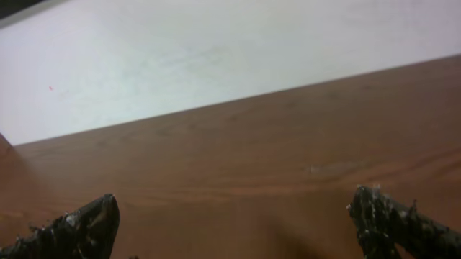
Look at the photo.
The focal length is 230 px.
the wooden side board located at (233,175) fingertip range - 11 in.
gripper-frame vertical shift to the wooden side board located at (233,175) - 6 in down.
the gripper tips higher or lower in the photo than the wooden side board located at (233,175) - Lower.
